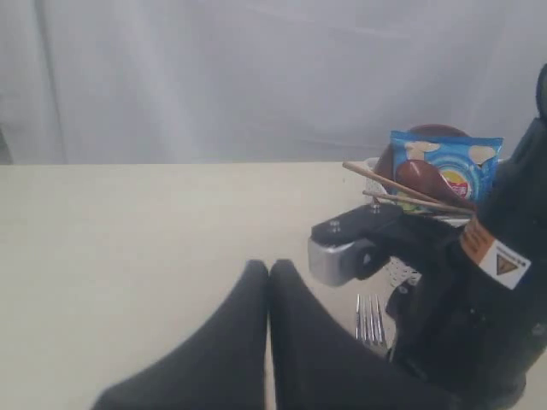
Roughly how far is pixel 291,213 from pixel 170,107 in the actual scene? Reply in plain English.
Best guess: 318 millimeters.
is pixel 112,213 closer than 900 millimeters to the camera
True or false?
true
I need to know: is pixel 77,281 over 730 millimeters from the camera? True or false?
false
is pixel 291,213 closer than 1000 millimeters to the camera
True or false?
true
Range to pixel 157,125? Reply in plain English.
Its depth is about 750 millimeters.
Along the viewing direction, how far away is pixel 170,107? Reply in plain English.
Roughly 746 millimeters.
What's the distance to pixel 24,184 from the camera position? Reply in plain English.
I'd estimate 626 millimeters.
